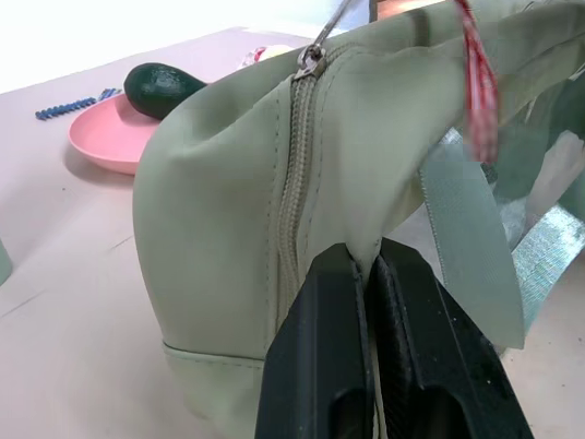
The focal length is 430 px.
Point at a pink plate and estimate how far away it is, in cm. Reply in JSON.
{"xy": [106, 135], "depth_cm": 42.7}
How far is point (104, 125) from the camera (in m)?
0.436
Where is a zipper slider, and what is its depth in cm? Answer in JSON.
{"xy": [310, 60], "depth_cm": 10.6}
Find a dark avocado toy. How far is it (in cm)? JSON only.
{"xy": [160, 85], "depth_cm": 42.9}
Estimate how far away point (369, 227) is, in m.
0.091
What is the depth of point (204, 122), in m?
0.124
